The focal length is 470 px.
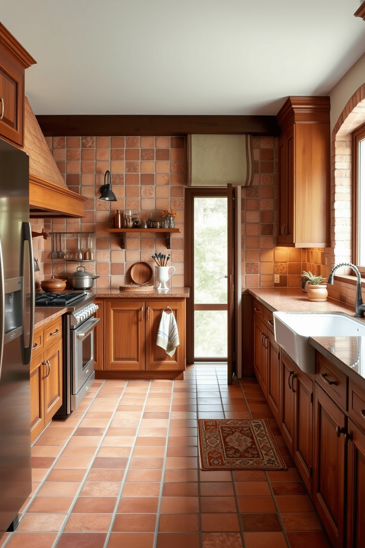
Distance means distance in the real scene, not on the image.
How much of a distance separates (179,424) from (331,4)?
2.92 m

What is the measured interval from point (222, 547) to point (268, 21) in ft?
9.31

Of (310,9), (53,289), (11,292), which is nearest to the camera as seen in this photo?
(11,292)

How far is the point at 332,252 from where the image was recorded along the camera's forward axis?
411 centimetres

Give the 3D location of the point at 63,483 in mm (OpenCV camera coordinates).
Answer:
(-667, 1179, 2619)

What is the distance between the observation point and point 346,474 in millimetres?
1765

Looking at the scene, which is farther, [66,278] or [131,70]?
[66,278]

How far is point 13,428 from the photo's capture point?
7.00 ft

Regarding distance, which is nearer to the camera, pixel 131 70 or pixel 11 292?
pixel 11 292

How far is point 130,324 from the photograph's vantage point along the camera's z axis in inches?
182

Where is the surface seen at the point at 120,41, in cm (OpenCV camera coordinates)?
(-41, -154, 309)

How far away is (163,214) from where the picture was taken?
4941 mm

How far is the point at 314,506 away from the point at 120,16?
2888 millimetres

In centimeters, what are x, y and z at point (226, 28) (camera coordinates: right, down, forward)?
(27, -152, 289)

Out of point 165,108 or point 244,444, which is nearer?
point 244,444

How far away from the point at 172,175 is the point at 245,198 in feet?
2.71

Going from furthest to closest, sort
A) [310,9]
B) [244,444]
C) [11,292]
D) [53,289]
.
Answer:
[53,289], [244,444], [310,9], [11,292]

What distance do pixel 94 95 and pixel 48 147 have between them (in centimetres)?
78

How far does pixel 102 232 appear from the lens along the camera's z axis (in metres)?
5.07

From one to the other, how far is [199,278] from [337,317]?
223cm

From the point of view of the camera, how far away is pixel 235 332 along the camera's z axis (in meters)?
4.83

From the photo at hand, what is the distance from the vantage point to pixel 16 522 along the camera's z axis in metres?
2.22

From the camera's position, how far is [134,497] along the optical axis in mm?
2484
